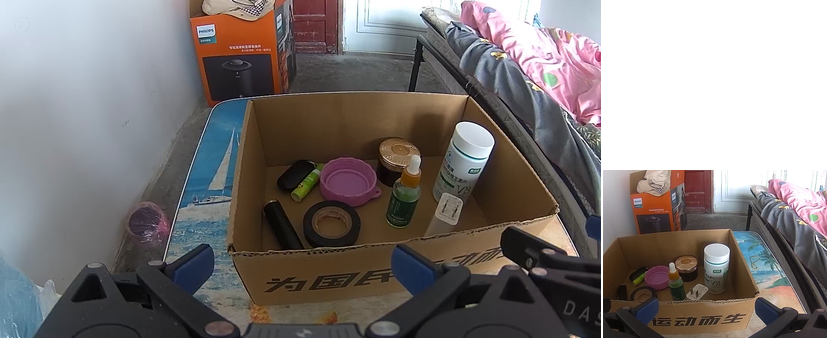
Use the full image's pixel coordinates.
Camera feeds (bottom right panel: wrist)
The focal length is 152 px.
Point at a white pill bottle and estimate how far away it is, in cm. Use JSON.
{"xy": [716, 269], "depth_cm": 29.4}
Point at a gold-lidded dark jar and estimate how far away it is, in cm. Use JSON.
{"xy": [686, 268], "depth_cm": 35.5}
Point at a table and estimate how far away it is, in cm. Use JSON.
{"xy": [771, 277], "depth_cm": 38.4}
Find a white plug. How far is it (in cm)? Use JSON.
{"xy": [697, 292], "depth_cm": 27.3}
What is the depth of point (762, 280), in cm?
37.9
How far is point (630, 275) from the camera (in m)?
0.38
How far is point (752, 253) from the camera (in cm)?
47.7
